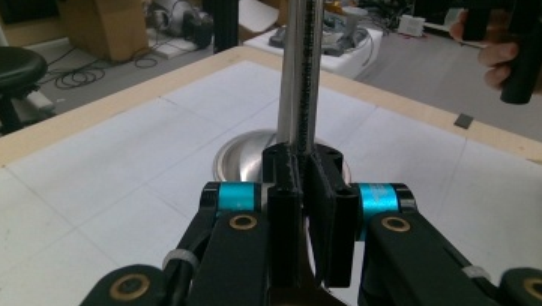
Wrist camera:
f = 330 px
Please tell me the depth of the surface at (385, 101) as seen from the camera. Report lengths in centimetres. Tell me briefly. The range from the camera to the surface at (385, 101) is 55.2 cm.
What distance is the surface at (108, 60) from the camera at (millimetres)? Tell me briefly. From where the picture was taken, the surface at (108, 60) is about 2100 mm away.
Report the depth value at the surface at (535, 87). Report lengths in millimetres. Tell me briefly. The surface at (535, 87) lies at roughly 312 mm from the camera.
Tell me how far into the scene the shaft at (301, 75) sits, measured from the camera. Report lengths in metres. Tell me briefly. Looking through the camera, the shaft at (301, 75) is about 0.093 m away.
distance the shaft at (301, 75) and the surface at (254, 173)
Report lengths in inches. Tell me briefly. The shaft at (301, 75) and the surface at (254, 173) are 10.1 in apart.
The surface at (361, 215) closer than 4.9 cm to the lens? No
